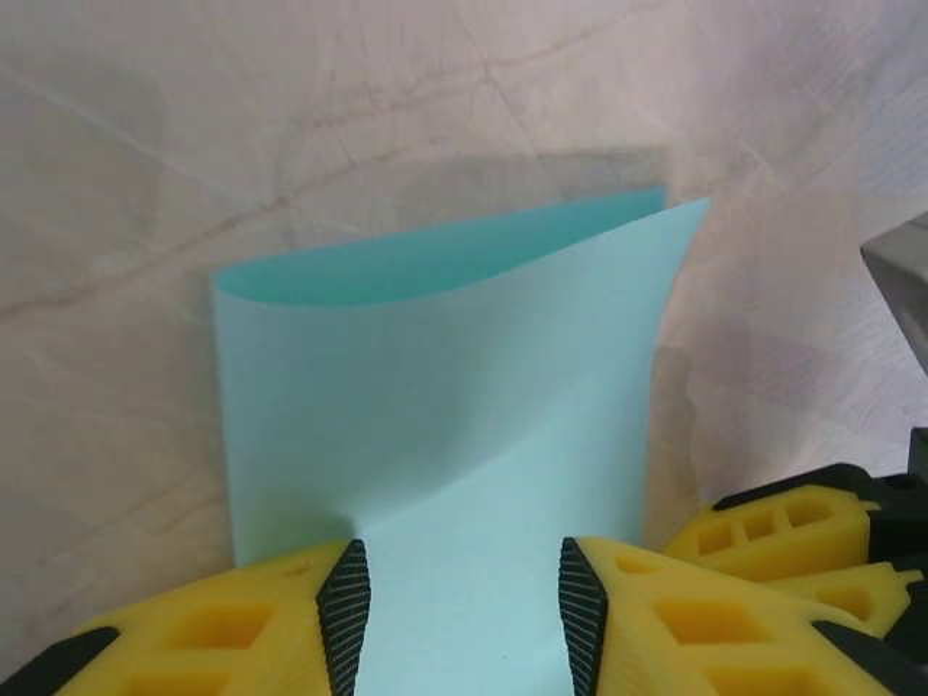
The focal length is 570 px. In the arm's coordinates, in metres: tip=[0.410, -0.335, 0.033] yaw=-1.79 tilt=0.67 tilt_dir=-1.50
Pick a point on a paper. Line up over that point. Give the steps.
Paper: at (437, 387)
Where the gripper would land: (424, 536)
Offset right in the image ≈ 0.002 m
Offset up in the image ≈ 0.028 m
Image right, in the arm's axes = (cos(yaw), sin(yaw)) = (cos(-1.79), sin(-1.79)) = (-0.217, -0.976)
Image up, in the arm's axes = (-sin(yaw), cos(yaw)) = (0.976, -0.217)
Move = offset right × image right + offset up × image up = 0.002 × (-0.217, -0.976) + 0.028 × (0.976, -0.217) = (0.027, -0.008) m
Goal = tip + move = (0.410, -0.335) + (0.027, -0.008) = (0.437, -0.343) m
Distance to move = √(0.027² + (-0.008)²) = 0.028 m
Lined up to begin with (within 0.02 m)? 0.028 ≥ 0.02, so no
